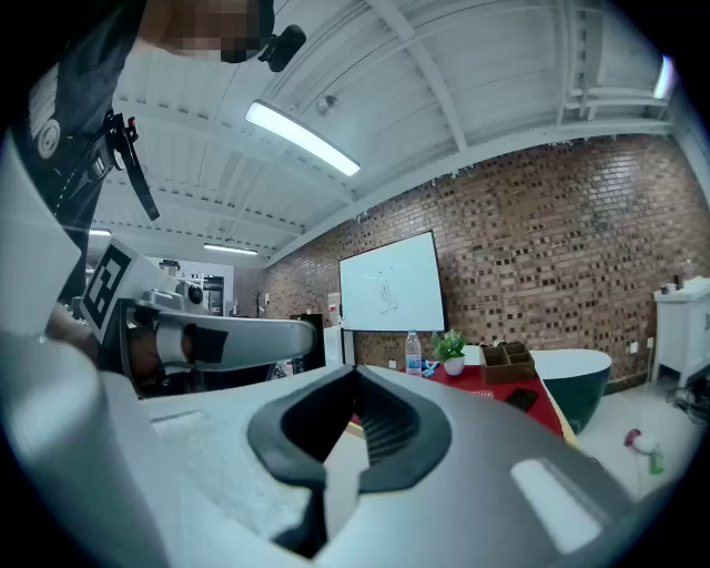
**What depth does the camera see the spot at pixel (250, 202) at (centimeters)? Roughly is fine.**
253 cm from the camera.

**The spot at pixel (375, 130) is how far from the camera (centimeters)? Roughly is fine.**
It's 150 cm away.

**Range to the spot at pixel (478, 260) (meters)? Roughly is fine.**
The camera is 1.41 m from the spot at pixel (478, 260).

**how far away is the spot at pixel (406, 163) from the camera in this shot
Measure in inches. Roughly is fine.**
Roughly 79 in from the viewpoint.

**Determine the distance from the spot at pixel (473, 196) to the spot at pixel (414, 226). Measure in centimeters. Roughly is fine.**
About 74 cm apart.

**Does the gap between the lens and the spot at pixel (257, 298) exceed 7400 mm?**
No.

